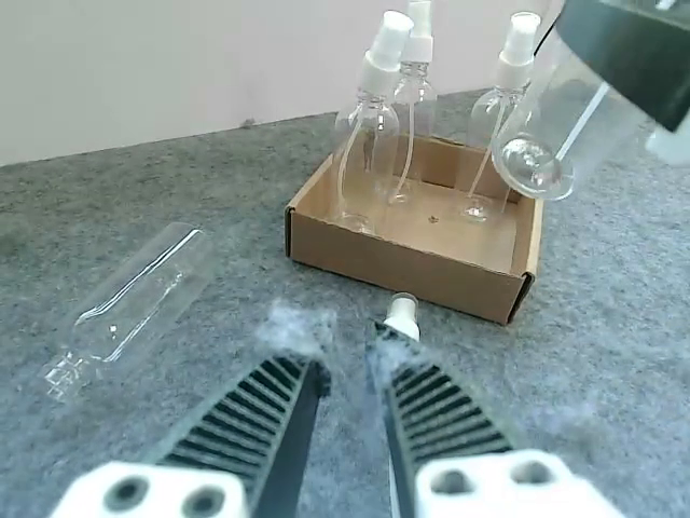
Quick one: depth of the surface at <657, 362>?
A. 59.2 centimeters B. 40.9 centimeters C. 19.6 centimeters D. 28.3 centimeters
D. 28.3 centimeters
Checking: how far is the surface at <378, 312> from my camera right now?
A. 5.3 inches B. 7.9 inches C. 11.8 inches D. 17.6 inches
C. 11.8 inches
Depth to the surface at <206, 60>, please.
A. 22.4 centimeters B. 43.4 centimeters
B. 43.4 centimeters
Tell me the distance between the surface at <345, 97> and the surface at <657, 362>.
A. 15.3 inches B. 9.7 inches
A. 15.3 inches
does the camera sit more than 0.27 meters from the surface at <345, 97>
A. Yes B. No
A. Yes
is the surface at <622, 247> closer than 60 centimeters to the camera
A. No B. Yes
B. Yes
